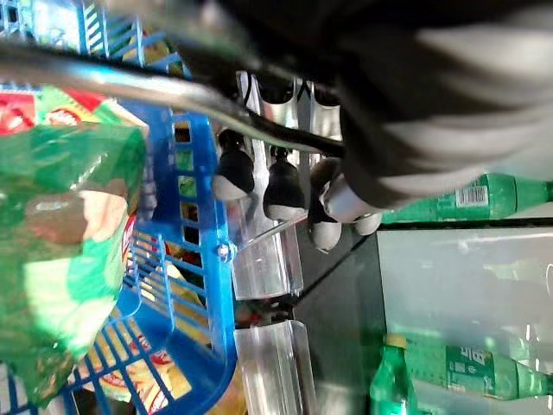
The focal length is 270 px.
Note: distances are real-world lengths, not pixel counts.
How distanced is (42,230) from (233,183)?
7.7cm

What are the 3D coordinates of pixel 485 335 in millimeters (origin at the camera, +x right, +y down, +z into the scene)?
(304, 170, 407)

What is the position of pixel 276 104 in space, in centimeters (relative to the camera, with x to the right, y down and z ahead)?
(-0.3, -5.4, 12.4)

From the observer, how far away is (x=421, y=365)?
41.1 cm

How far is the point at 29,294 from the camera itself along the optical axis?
0.114 meters

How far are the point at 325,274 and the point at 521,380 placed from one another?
29.8 cm

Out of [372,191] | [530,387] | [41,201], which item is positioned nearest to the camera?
[372,191]

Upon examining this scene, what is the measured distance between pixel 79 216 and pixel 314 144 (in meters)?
0.100

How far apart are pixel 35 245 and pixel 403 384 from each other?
44.3cm

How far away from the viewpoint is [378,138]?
6.0 cm

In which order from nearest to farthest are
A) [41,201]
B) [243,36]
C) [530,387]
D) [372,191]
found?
[243,36], [372,191], [41,201], [530,387]

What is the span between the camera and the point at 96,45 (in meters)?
0.207

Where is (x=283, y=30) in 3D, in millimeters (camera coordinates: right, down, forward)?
(0, -41, 58)

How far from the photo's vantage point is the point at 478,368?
378mm

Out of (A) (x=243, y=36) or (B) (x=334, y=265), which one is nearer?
(A) (x=243, y=36)

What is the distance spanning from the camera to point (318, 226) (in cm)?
12.0

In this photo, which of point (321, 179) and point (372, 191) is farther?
point (321, 179)

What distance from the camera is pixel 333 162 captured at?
0.377ft

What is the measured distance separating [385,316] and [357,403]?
168 mm

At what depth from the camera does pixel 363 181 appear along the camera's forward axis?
76mm

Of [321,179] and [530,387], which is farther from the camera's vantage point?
[530,387]

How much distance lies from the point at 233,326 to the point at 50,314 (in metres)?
0.098

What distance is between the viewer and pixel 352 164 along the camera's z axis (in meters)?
0.075
